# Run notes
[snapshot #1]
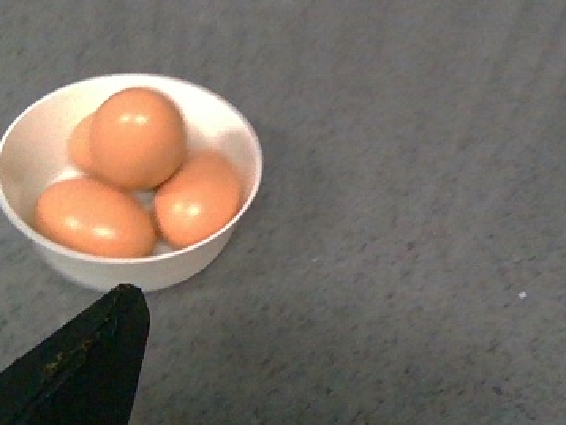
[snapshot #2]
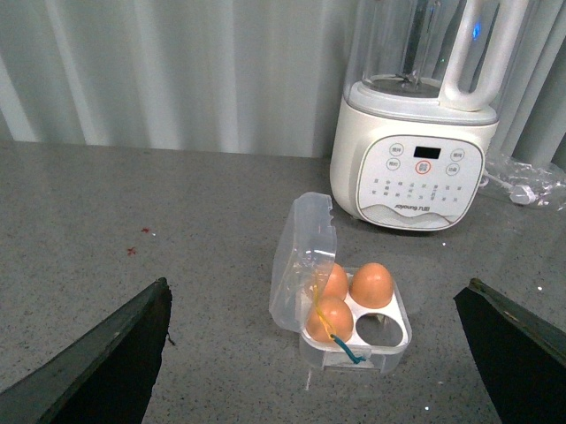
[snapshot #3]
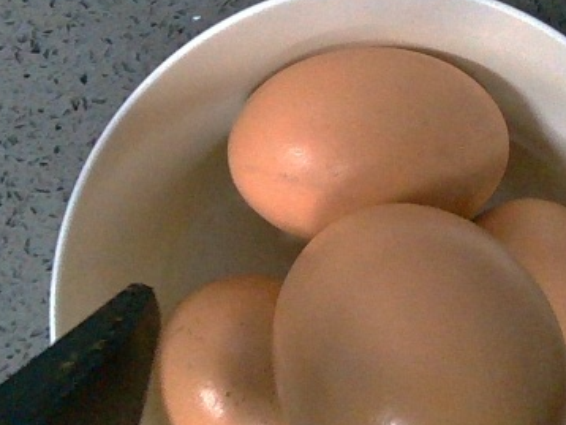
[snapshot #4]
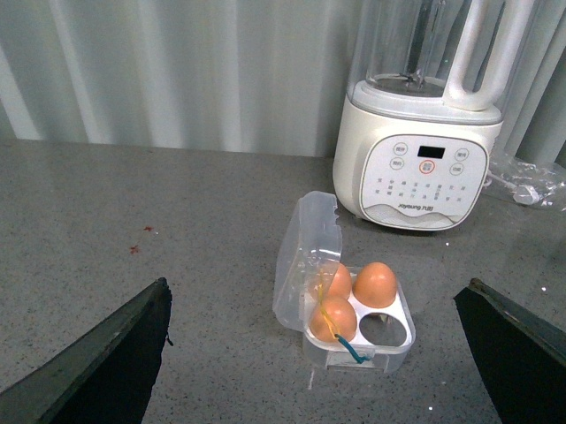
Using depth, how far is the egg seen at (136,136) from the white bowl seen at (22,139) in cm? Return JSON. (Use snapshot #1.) {"estimate_cm": 6.5}
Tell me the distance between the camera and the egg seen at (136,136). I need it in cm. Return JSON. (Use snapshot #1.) {"estimate_cm": 27.8}
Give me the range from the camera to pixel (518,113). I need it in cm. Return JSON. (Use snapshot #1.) {"estimate_cm": 44.8}
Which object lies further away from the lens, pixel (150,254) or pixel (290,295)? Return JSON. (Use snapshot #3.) {"estimate": "pixel (150,254)"}
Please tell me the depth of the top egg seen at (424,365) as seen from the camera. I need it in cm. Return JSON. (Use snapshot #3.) {"estimate_cm": 7.8}
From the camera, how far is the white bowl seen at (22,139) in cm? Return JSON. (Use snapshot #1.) {"estimate_cm": 30.6}
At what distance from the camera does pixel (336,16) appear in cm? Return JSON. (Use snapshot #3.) {"estimate_cm": 11.2}
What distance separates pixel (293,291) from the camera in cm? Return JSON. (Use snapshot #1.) {"estimate_cm": 32.1}
